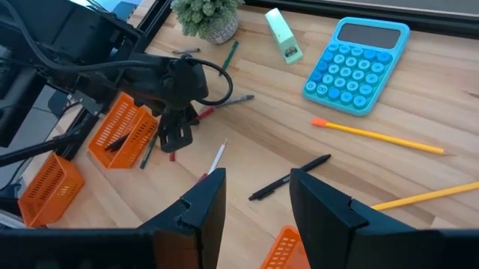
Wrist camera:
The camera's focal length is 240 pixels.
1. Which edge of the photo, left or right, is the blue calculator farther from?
Left
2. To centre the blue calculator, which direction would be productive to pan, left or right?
Right
